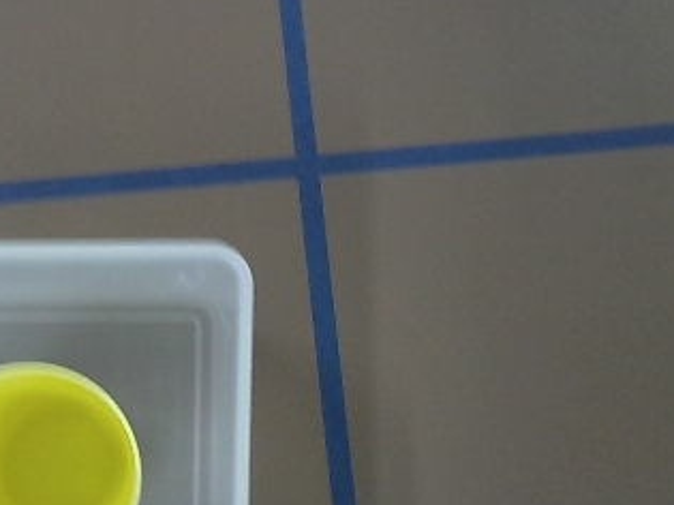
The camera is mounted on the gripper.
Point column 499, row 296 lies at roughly 17.3in from the camera.
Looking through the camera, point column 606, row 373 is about 17.4in away.
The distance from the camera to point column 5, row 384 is 13.1in.
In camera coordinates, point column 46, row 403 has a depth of 15.1in.
